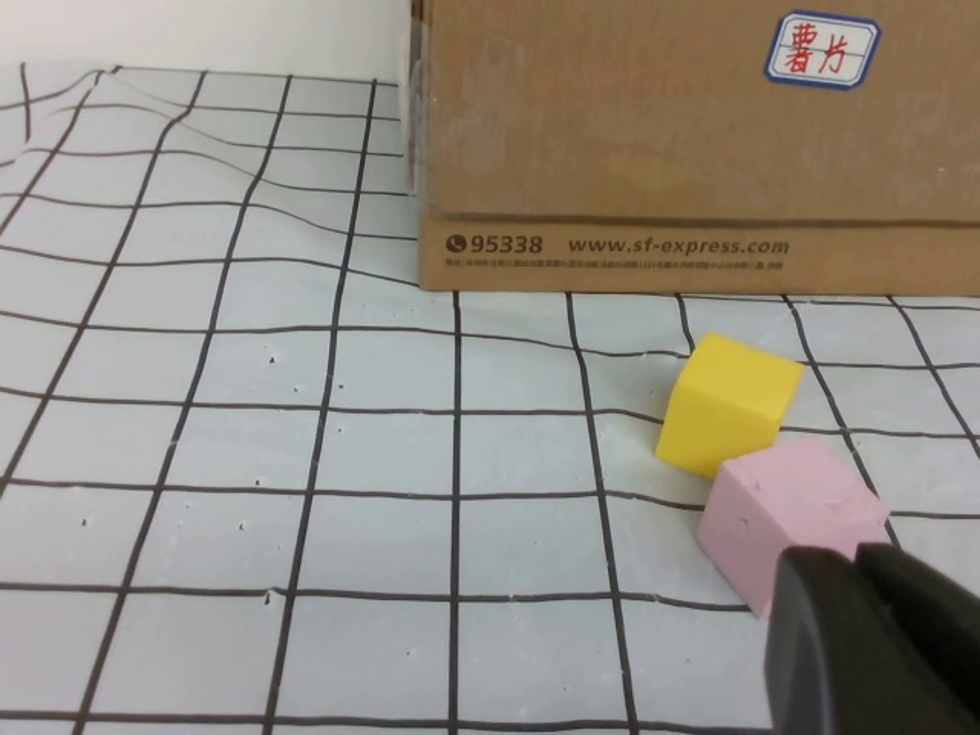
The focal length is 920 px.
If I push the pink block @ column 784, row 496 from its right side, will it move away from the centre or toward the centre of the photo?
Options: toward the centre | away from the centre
toward the centre
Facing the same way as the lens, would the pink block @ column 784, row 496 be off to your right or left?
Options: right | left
right
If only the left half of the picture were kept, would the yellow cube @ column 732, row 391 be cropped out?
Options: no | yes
yes
